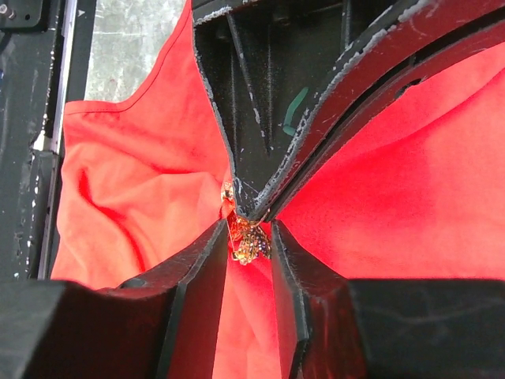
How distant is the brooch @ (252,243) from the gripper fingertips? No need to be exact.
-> 1 centimetre.
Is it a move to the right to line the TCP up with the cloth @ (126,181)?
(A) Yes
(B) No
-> (B)
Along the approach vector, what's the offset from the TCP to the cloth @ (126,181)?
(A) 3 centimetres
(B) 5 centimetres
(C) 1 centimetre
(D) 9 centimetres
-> (D)
